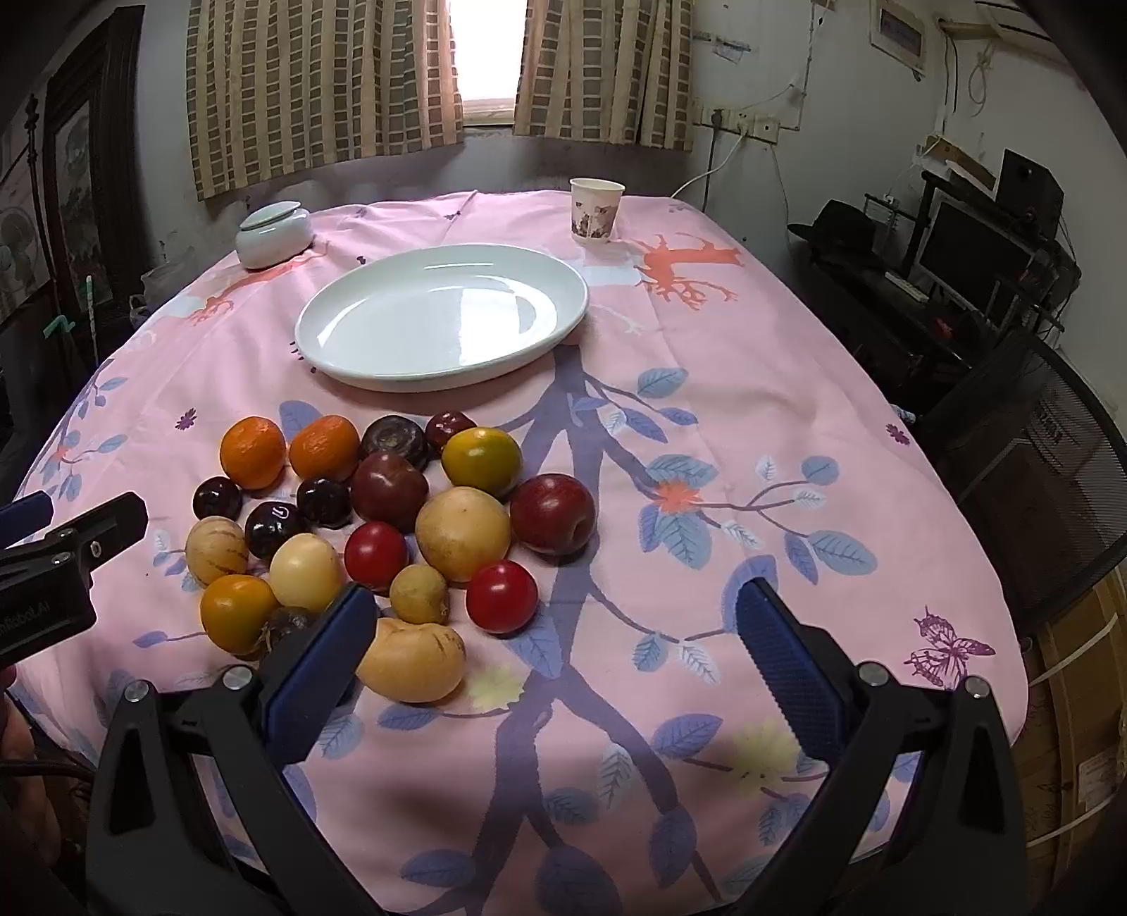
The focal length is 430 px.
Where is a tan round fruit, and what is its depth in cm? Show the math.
Location: (463, 535)
Endpoints: (423, 557), (502, 506)
Apparent size = √((502 - 423)² + (557 - 506)²) = 94 px
Real size ≈ 4.4 cm
Depth = focal length × real size / apparent size = 430 × 4.4 / 94 = 20.1 cm
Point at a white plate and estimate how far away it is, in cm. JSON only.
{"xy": [448, 316], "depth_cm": 36.7}
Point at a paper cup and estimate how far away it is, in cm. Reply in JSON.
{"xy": [596, 199], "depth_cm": 47.9}
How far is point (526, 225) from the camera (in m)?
0.579
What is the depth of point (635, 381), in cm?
30.9
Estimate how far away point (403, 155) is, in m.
0.982
